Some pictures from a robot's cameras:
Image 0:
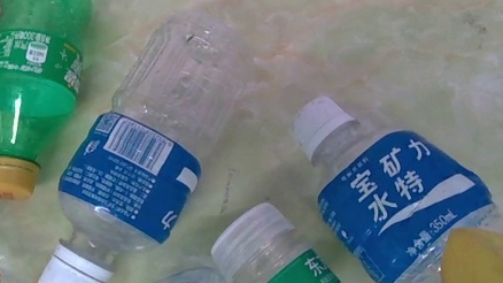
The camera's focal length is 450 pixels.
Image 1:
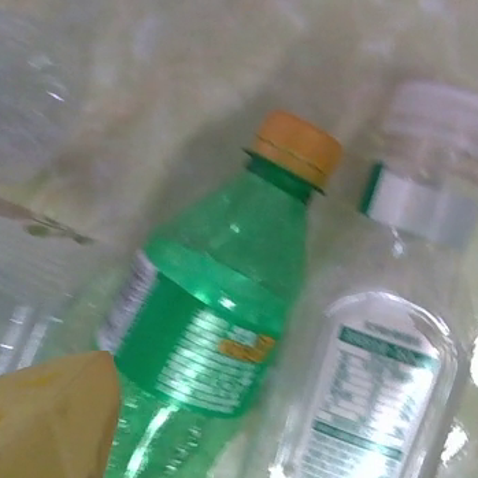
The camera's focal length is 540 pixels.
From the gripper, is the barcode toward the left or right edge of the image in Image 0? left
